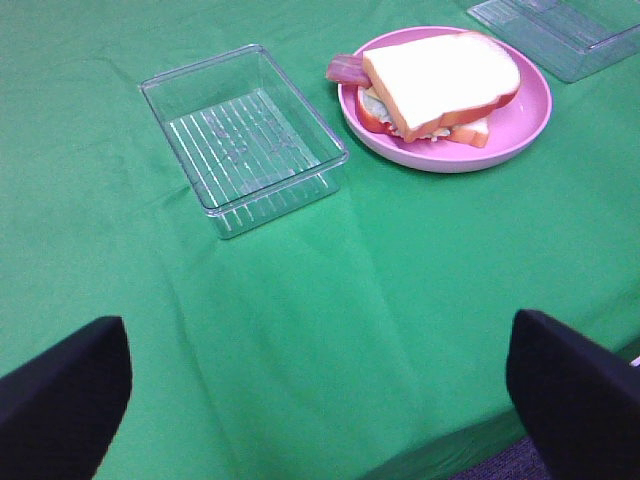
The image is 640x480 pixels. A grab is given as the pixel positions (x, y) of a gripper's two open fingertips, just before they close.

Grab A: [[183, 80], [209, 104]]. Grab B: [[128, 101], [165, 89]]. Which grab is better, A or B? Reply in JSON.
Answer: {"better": "A", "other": "slips"}

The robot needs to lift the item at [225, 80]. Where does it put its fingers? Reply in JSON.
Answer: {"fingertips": [[264, 108], [305, 90]]}

